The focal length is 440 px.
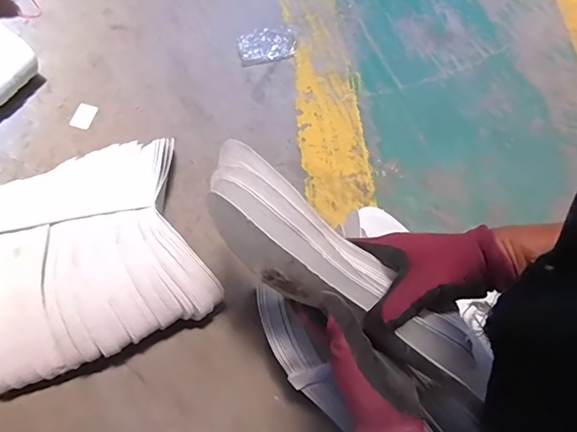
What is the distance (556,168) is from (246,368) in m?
0.522

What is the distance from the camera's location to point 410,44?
0.705 m

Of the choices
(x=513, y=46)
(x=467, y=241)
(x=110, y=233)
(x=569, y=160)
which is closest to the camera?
(x=467, y=241)

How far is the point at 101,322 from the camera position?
1.654 feet

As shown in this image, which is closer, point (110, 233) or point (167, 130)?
point (110, 233)

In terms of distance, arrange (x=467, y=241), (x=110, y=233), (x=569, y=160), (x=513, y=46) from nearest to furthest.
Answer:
(x=467, y=241) < (x=110, y=233) < (x=569, y=160) < (x=513, y=46)

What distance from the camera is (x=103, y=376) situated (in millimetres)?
563

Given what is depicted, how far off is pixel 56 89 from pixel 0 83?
72 mm

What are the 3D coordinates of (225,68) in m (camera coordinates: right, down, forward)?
(-0.100, -0.237, 0.705)

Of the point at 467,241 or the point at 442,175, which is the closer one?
the point at 467,241

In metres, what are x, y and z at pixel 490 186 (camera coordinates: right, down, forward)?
(0.296, -0.043, 0.622)

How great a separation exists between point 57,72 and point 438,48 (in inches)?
24.07

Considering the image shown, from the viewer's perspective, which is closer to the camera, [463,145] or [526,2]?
[463,145]

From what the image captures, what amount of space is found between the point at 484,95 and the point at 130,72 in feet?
1.819

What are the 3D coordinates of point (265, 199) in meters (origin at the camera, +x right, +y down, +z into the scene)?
(-0.018, -0.014, 0.363)

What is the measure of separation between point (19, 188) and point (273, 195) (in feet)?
1.317

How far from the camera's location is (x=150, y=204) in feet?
1.864

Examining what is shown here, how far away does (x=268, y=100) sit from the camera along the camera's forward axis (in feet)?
2.239

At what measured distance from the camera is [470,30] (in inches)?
27.99

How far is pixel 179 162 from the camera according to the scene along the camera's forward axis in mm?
655

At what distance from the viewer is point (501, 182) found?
622 millimetres

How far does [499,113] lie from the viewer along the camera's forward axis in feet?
2.123

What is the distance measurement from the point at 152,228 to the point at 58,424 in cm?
26.0
